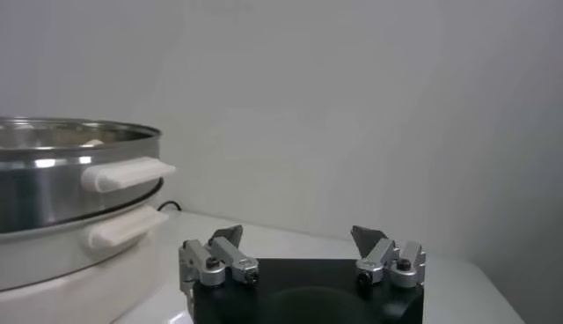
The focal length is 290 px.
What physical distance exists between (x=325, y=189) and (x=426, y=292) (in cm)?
25.4

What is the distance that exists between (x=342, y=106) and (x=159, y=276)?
1.430 feet

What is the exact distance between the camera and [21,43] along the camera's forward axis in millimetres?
729

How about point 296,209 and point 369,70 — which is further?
point 296,209

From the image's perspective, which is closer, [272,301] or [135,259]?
[272,301]

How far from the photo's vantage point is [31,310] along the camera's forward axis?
26.5 cm

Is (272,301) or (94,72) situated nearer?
(272,301)

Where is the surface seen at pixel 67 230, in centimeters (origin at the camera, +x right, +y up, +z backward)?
(-20.5, -6.3, -27.0)

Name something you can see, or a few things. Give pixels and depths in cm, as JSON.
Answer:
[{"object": "steamer", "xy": [62, 172], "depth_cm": 25.6}]

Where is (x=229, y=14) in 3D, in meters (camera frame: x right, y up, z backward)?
(-0.115, 0.306, -0.591)

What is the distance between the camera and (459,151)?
533mm

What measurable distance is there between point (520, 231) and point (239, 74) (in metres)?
0.628

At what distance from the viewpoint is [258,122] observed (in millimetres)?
612

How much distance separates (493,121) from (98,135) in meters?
0.677

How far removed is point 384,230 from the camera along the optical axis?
0.594 m

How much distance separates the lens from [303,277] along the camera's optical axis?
149 millimetres

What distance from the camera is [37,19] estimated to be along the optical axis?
2.322 ft

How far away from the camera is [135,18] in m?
0.645
